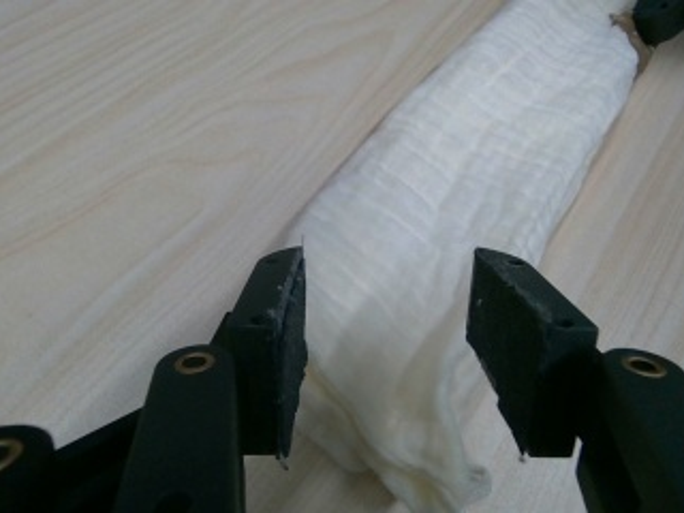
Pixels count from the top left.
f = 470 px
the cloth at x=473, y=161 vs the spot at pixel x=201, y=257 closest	spot at pixel x=201, y=257
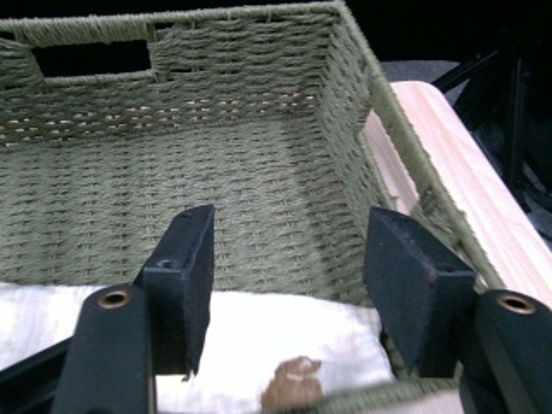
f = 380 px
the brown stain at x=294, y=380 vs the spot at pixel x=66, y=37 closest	brown stain at x=294, y=380
